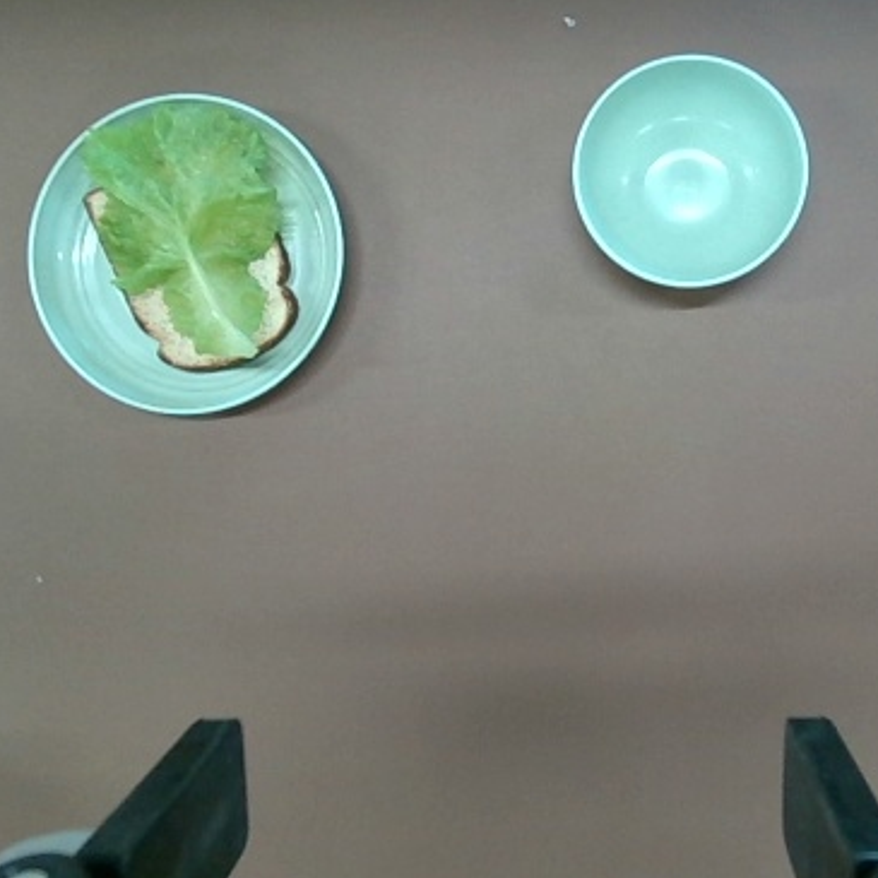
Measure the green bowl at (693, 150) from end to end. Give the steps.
Actual size ≈ 13.6 cm
Opposite edges: (573, 171), (807, 171)
Size in the image = 807 - 573 = 234 px
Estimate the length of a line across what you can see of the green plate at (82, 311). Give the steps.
Actual size ≈ 19.8 cm
Opposite edges: (30, 254), (342, 254)
Size in the image = 342 - 30 = 312 px
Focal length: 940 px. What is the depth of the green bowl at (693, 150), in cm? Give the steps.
Distance from the camera = focal length × actual size / size in the image = 940 × 13.6 / 234 = 54.6 cm
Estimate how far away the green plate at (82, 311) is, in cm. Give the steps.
Distance from the camera = focal length × actual size / size in the image = 940 × 19.8 / 312 = 59.7 cm
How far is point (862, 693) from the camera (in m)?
0.583
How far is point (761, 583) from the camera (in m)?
0.586
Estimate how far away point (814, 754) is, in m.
0.134
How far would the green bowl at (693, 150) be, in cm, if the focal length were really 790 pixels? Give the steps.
Distance from the camera = focal length × actual size / size in the image = 790 × 13.6 / 234 = 45.9 cm
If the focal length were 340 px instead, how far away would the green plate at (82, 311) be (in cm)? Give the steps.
Distance from the camera = focal length × actual size / size in the image = 340 × 19.8 / 312 = 21.6 cm
